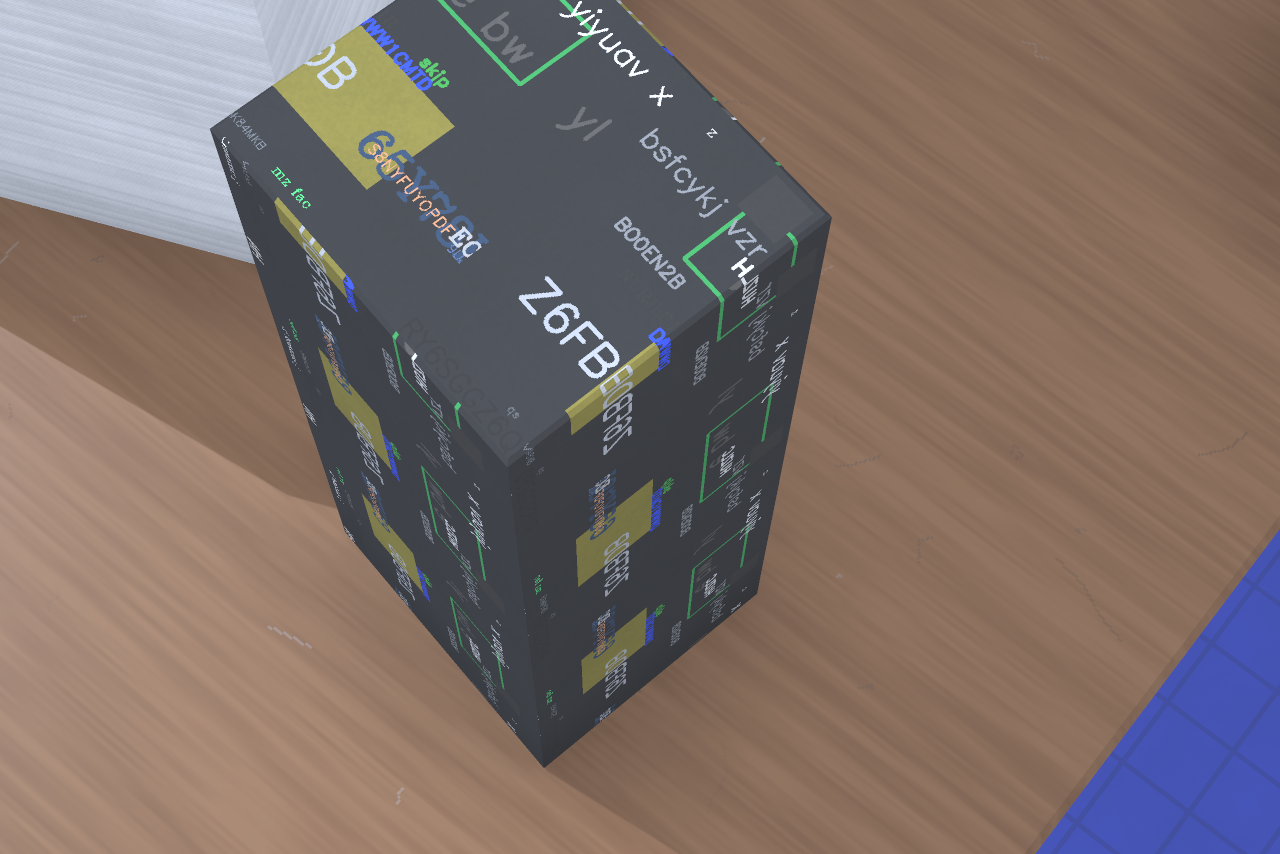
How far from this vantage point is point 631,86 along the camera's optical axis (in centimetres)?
35.6

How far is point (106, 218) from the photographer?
22.01 inches

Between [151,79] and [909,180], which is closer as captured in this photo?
[151,79]

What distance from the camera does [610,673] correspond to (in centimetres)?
48.4

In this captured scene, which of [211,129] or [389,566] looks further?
[389,566]

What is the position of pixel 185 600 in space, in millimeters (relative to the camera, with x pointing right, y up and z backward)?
(-107, -41, -526)

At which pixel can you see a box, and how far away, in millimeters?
(534, 333), 339 millimeters

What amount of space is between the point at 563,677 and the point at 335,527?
9.9 cm

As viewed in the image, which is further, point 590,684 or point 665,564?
point 590,684

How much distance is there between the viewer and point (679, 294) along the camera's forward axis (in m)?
0.342

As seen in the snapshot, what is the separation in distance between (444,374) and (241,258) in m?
0.235

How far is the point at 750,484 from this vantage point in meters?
0.442

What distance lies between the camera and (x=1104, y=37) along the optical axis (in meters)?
0.587

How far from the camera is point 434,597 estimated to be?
0.480 metres

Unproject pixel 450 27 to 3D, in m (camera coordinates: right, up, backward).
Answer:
(-0.031, 0.064, -0.359)

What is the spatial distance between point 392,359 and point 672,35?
0.842 feet

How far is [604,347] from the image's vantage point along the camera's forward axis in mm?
338

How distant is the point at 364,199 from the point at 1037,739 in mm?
241
